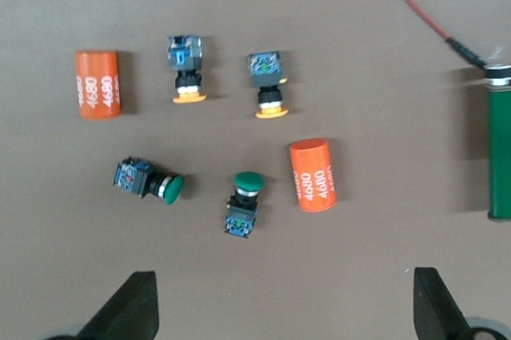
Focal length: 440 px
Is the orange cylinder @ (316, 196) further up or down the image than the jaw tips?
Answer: In the image, the orange cylinder @ (316, 196) appears further up.
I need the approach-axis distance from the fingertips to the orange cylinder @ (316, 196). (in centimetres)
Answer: Still 35.7 centimetres.
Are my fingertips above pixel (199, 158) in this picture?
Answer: No.
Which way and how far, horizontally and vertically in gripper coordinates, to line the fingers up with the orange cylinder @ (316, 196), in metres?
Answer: It's 0.010 metres right and 0.068 metres down.
